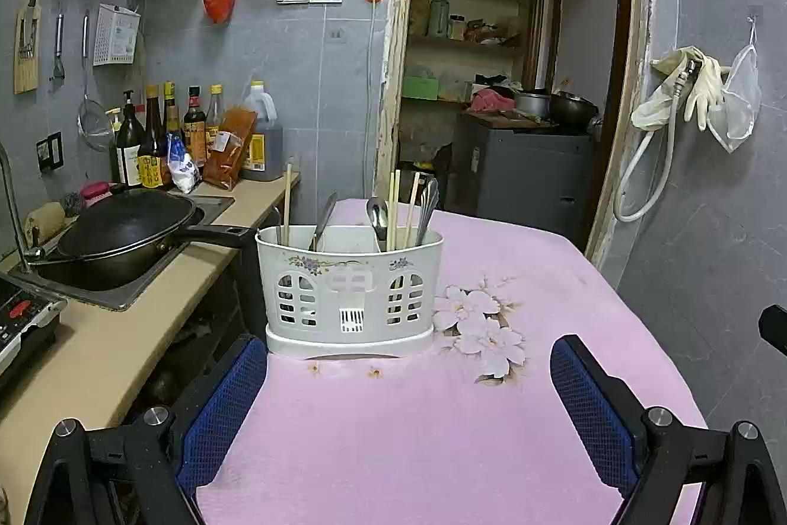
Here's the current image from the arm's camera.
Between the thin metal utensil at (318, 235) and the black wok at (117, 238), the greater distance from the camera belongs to the black wok.
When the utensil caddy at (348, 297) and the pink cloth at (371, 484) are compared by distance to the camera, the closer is the pink cloth.
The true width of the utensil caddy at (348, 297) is 18 cm.
